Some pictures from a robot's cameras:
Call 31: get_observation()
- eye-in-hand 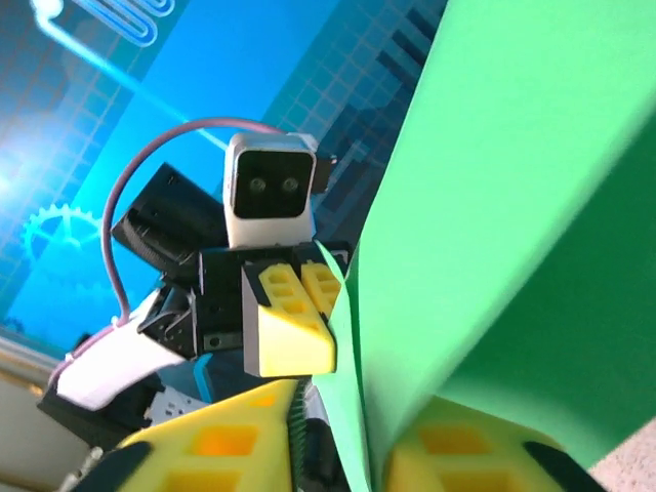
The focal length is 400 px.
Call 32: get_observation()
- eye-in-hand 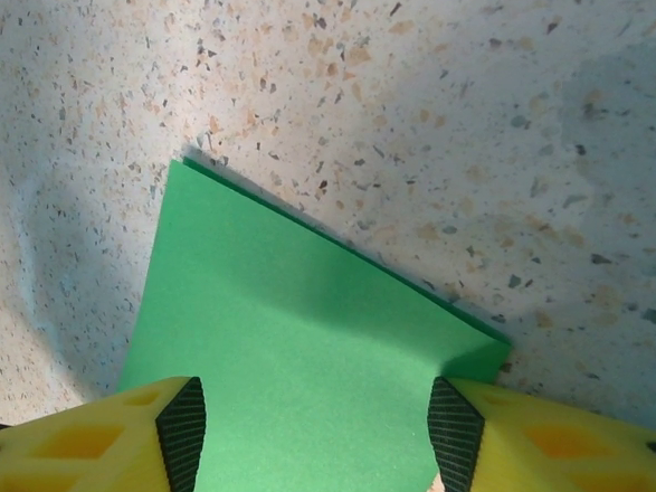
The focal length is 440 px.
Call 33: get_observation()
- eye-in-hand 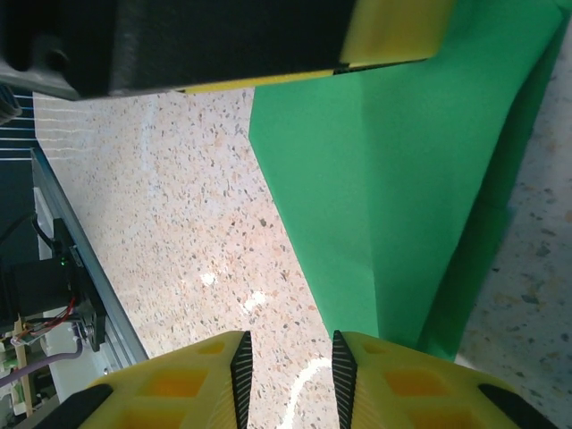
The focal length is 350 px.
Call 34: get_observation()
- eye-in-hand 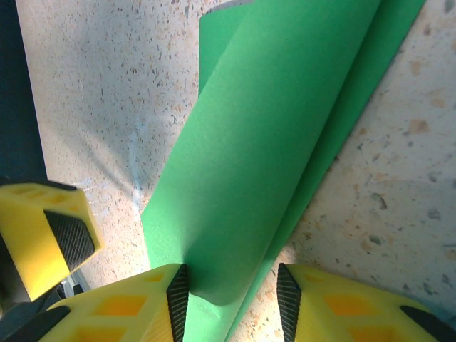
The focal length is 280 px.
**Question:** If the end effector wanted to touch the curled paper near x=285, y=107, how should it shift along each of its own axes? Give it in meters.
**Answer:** Move the gripper 0.012 meters right, 0.057 meters up and 0.002 meters back.

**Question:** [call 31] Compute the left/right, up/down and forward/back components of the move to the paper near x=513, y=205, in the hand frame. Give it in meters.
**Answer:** I'd say 0.025 meters right, 0.053 meters up and 0.015 meters back.

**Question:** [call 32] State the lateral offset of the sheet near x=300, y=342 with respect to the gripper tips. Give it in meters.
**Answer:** Estimate: 0.005 meters left.

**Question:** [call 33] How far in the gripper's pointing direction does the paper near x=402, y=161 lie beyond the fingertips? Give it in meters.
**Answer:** Estimated 0.026 meters.

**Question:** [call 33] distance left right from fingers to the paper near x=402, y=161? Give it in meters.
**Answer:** 0.031 meters right, approximately.

